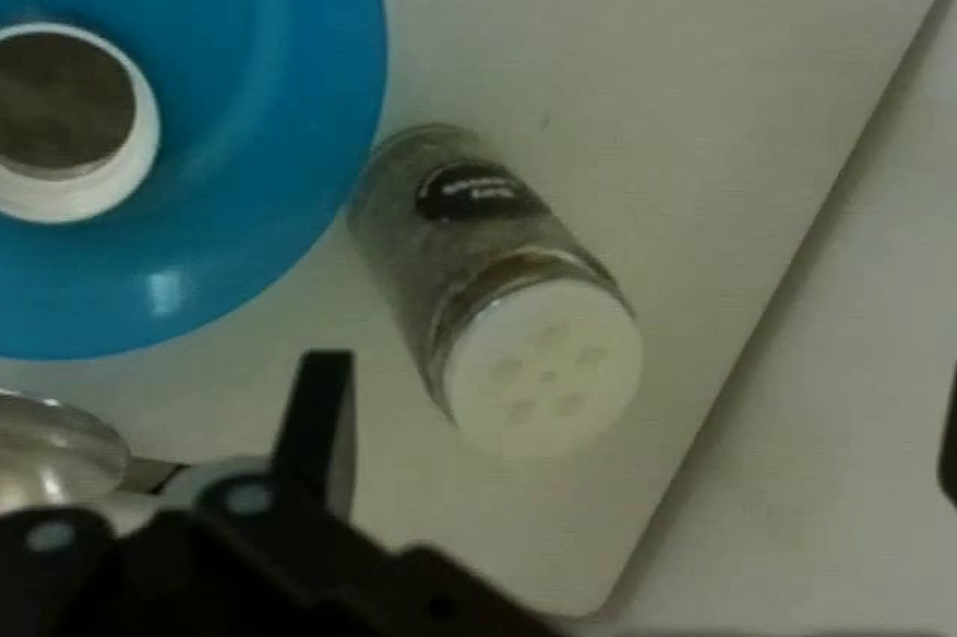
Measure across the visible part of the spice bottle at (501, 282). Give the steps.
Physical size ≈ 4.1 cm
Endpoints: (408, 353), (571, 231)
Size in the image = √((571 - 408)² + (353 - 231)²) = 204 px
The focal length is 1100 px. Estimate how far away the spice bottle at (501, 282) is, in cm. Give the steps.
Depth = focal length · physical size / size in the image = 1100 · 4.1 / 204 = 22.1 cm
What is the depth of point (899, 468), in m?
0.304
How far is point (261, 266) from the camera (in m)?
0.231
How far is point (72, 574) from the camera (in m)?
0.101
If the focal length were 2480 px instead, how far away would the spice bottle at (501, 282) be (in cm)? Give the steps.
Depth = focal length · physical size / size in the image = 2480 · 4.1 / 204 = 49.8 cm
